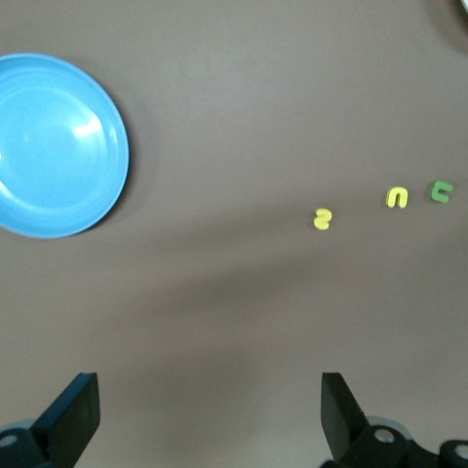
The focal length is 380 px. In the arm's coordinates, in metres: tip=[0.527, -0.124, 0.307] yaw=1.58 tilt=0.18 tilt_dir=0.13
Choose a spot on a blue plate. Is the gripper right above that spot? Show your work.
Blue plate: pixel (35, 138)
Spot straight below the gripper: (220, 222)
Error right in the picture ≈ -0.207 m
Error up in the picture ≈ 0.103 m
Picture right, in the arm's axes = (cos(yaw), sin(yaw)) = (cos(1.58), sin(1.58)) = (-0.009, 1.000)
Picture up, in the arm's axes = (-sin(yaw), cos(yaw)) = (-1.000, -0.009)
Move = error right * picture right + error up * picture up = -0.207 * (-0.009, 1.000) + 0.103 * (-1.000, -0.009) = (-0.101, -0.208) m
New position = tip + move = (0.527, -0.124) + (-0.101, -0.208) = (0.426, -0.332) m
Distance to move = sqrt((-0.101)^2 + (-0.208)^2) = 0.231 m
Lined up (within 0.02 m)? 0.231 >= 0.02, so no
